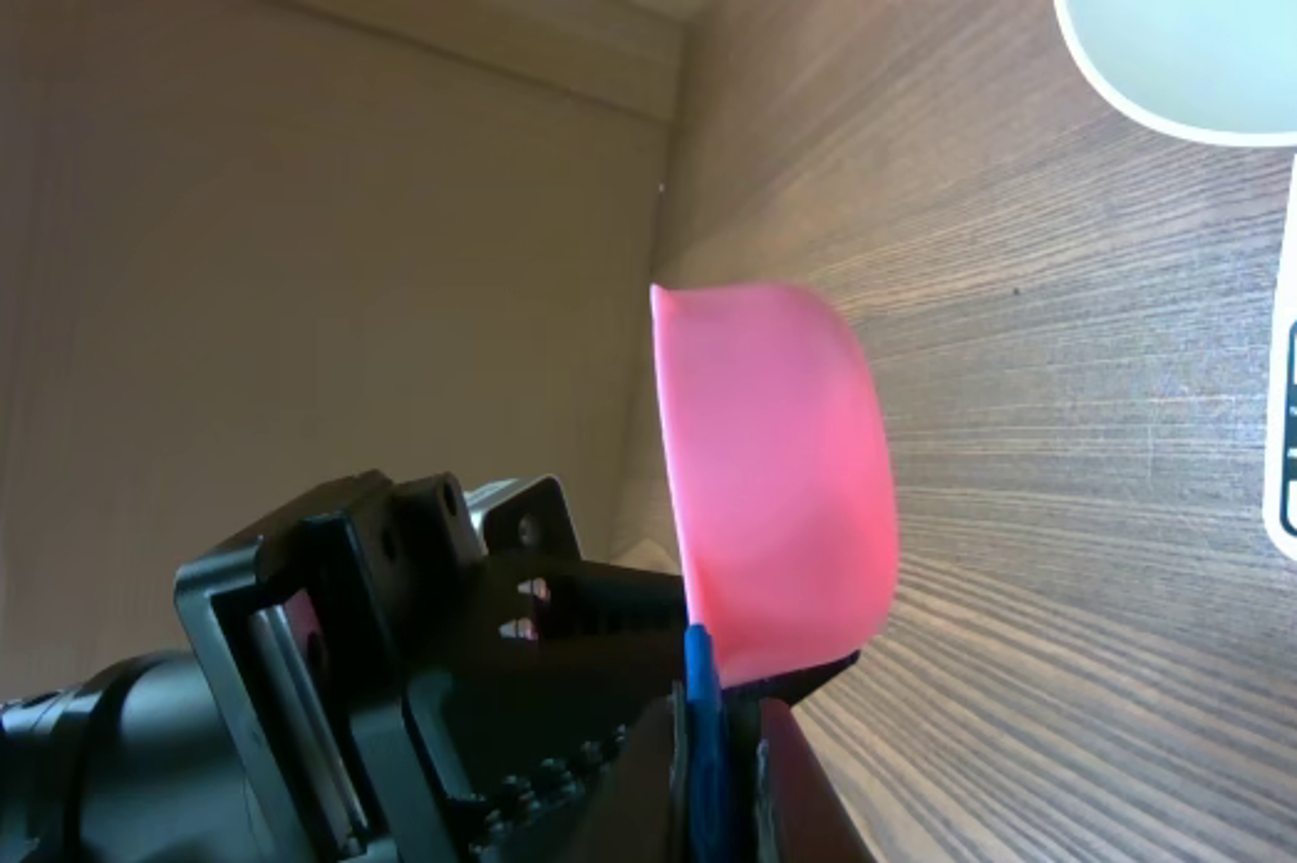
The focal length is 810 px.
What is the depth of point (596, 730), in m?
0.13
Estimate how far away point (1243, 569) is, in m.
0.23
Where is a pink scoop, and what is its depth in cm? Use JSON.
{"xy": [782, 484], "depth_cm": 12.4}
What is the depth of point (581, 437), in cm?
84.3
